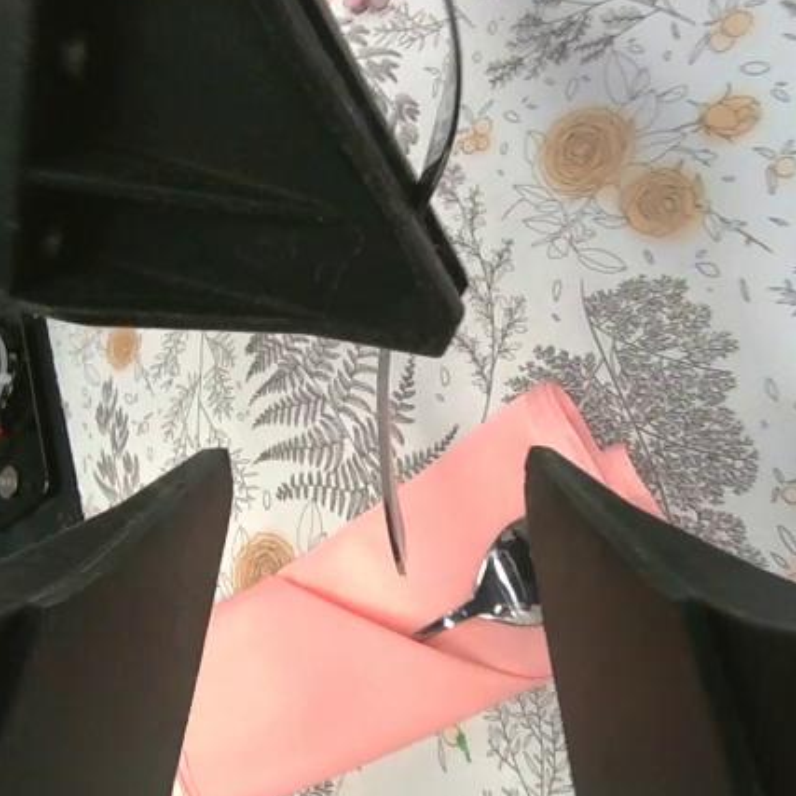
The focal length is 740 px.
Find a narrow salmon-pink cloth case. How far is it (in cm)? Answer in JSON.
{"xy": [317, 685], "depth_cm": 29.5}
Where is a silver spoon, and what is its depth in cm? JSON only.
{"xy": [504, 597], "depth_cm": 26.8}
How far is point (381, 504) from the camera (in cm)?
30.8
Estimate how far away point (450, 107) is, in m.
0.339
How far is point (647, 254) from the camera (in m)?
0.279
